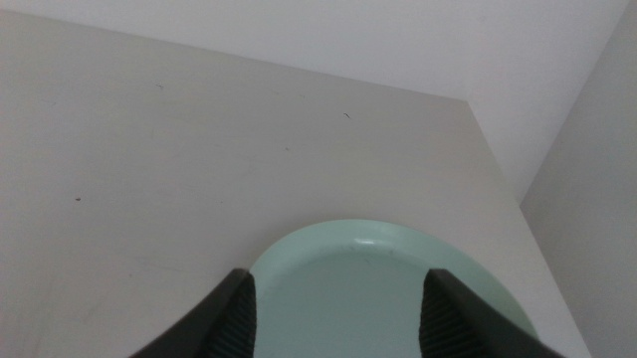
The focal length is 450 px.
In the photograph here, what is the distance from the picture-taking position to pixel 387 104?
575 mm

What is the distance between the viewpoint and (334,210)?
38.0 cm

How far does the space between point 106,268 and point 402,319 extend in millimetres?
193

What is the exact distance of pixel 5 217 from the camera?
30.7 cm

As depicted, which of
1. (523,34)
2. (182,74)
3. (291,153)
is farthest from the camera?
(523,34)

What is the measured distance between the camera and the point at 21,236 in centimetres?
29.7

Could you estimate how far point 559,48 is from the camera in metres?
0.59

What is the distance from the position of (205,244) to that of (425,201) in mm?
204

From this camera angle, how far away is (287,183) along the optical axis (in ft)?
1.31

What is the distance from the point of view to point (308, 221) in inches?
14.26

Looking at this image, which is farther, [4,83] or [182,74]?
[182,74]

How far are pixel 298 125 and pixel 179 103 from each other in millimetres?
127

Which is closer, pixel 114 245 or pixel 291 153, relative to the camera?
pixel 114 245

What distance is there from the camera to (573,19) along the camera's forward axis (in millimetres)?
567

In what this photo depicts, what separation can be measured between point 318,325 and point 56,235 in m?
0.18

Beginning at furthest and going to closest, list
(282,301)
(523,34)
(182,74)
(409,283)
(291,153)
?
1. (523,34)
2. (182,74)
3. (291,153)
4. (409,283)
5. (282,301)

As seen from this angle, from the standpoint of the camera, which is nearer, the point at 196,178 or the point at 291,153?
the point at 196,178

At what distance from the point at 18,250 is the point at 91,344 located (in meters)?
0.09

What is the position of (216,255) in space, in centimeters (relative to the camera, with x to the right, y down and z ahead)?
(-7.2, 5.4, 31.6)

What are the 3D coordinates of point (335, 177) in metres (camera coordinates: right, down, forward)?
(0.016, 0.000, 0.420)

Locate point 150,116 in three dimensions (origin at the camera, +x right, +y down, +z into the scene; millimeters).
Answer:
(-165, -60, 444)

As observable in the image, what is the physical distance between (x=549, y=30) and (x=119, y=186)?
1.764 ft

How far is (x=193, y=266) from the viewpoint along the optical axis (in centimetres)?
30.4
